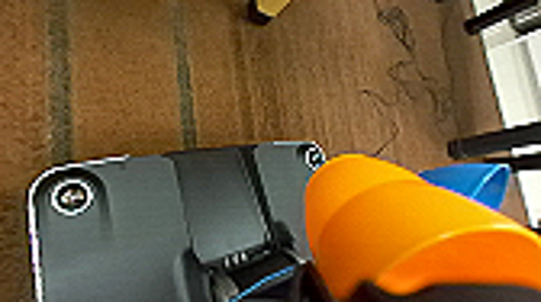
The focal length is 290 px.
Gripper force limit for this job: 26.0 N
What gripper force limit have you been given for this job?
26.0 N
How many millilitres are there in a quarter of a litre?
There are 250 millilitres in a quarter of a litre.
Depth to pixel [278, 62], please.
around 1183 millimeters
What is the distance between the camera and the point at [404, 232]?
around 114 millimeters
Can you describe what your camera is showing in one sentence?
A dark gripper body with screws at its corners and a curved orange piece beside it are seen close up above a brown floor, with a blue piece, thin dark cords and some dark bars further back.
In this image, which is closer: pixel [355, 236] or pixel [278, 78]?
pixel [355, 236]
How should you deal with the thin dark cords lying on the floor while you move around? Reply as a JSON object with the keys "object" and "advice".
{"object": "thin dark cords", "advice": "Keep clear of them and move slowly nearby so they don't snag or get pulled."}
